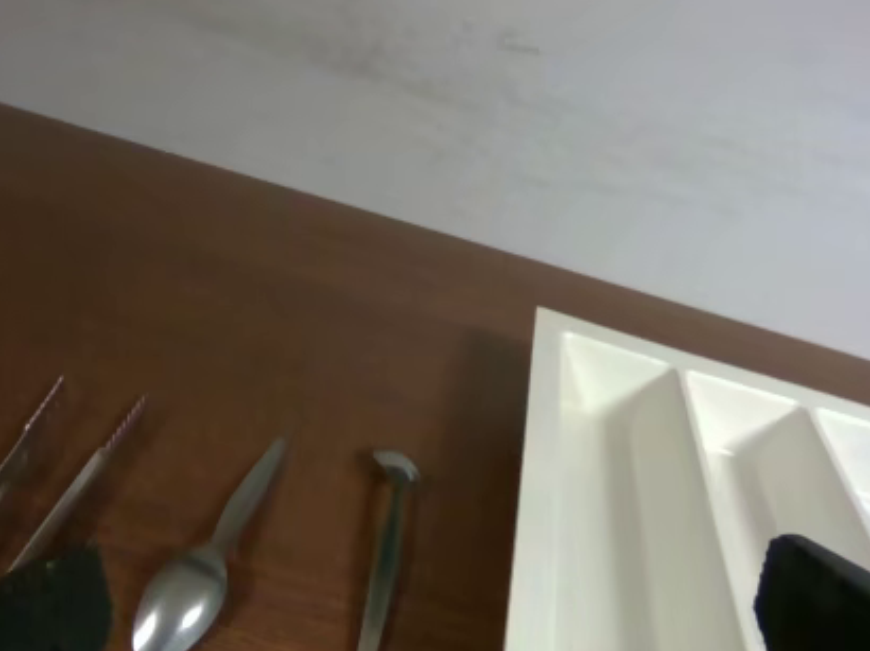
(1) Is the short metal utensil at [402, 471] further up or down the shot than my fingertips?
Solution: The short metal utensil at [402, 471] is further up in the shot.
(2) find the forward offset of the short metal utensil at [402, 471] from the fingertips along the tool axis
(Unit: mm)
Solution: I'd say 214mm.
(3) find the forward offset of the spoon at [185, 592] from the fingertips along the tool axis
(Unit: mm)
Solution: I'd say 116mm.
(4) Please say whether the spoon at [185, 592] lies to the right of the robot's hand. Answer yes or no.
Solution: No.
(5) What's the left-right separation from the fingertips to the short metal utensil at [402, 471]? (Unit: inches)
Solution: Around 0.8in left.
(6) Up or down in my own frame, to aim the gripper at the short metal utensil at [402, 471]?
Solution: Go down.
